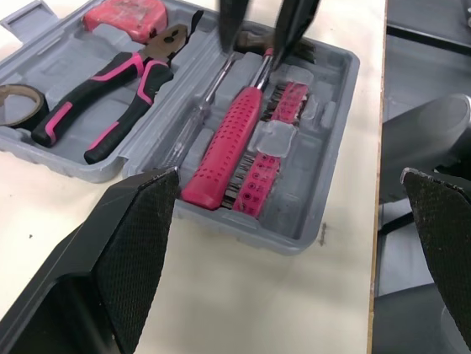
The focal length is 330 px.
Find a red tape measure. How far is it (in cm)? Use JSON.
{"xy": [129, 12], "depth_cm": 28.8}
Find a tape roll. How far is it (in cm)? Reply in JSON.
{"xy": [15, 102], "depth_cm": 22.0}
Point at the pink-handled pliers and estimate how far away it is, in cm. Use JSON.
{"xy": [145, 95], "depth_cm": 23.5}
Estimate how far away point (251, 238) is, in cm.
17.9
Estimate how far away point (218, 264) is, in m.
0.179
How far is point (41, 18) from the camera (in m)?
0.258
